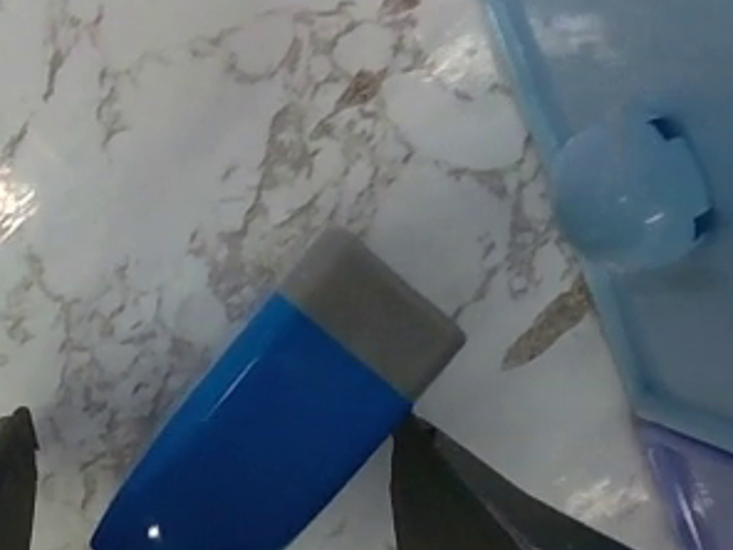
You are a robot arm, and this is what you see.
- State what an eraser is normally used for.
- Rubbing out pencil marks
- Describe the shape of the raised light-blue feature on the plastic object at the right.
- Round, like a disc
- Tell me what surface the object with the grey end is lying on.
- It is lying on a white marble-patterned surface.
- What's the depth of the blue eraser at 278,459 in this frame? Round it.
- ~13 cm.
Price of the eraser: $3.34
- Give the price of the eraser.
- The eraser costs $3.34.
